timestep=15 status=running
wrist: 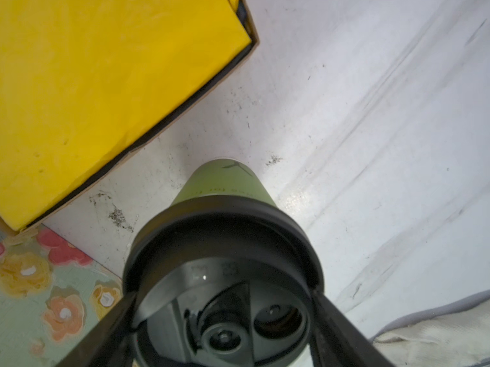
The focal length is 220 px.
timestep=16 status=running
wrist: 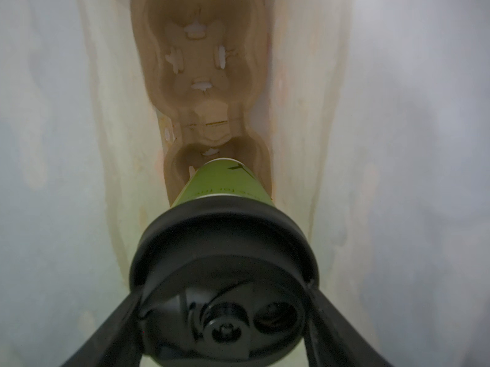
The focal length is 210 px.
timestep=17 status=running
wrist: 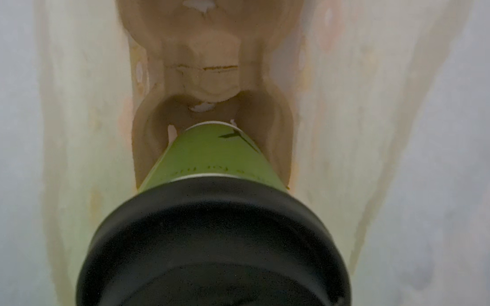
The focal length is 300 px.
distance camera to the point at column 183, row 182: 0.07 m
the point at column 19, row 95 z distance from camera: 0.18 m
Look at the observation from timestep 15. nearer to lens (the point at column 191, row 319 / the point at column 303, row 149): the point at column 191, row 319
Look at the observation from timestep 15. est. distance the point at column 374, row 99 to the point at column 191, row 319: 0.19 m
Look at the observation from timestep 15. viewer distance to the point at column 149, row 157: 0.18 m
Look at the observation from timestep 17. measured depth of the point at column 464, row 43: 0.21 m
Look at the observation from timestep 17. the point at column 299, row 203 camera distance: 0.08 m
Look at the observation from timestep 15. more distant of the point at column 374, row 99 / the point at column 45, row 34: the point at column 374, row 99
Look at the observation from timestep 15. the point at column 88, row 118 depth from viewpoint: 0.13 m
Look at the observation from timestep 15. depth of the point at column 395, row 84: 0.18 m
